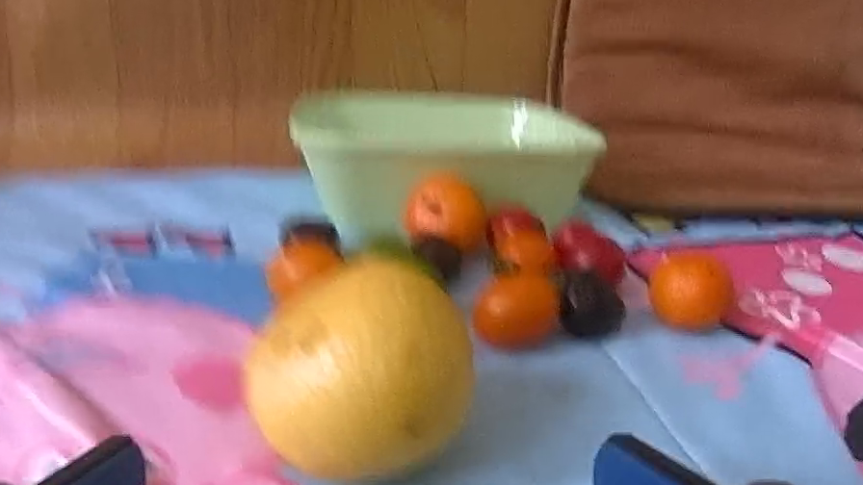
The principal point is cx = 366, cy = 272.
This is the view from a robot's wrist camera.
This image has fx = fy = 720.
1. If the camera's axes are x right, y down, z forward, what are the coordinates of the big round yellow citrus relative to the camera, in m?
(-0.005, 0.025, 0.179)
